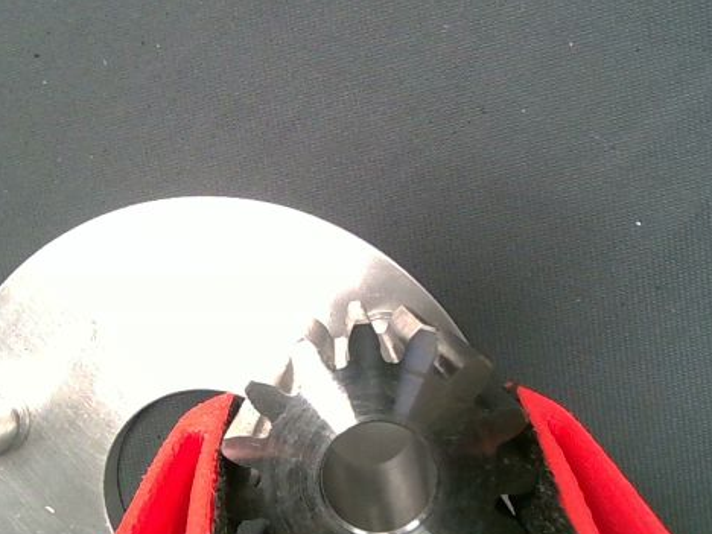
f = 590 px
- Work out how far the spot at pixel (449, 499) is from the camera's viewpoint. Report lengths in centimetres. Format: JSON
- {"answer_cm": 7.5}
- What is the distance between the spot at pixel (435, 472) and the spot at pixel (330, 528), measured point to point in centimetres? Format: JSON
- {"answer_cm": 1.5}
- Please tell me the depth of the spot at pixel (330, 528) as seen from the camera. Report lengths in centimetres. Format: JSON
- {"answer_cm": 7.4}
- Check which of the spot at pixel (178, 452) and the spot at pixel (127, 187) is farther from the camera. Format: JSON
- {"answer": "spot at pixel (127, 187)"}
- Along the viewing direction, how far away is the spot at pixel (487, 405) in centimetres? Format: JSON
- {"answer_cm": 8.0}
- For this photo, is the spot at pixel (435, 472) or the spot at pixel (441, 218) closer to the camera? Format: JSON
- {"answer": "spot at pixel (435, 472)"}
- Roughly how far is the spot at pixel (487, 405) from the spot at pixel (178, 452) in the actual scene in centimetres? Format: JSON
- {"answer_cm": 4.2}
- Not the pixel distance, the real one: how far is the spot at pixel (441, 218) from the spot at pixel (127, 187) in centimetres? Format: JSON
- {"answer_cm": 7.2}
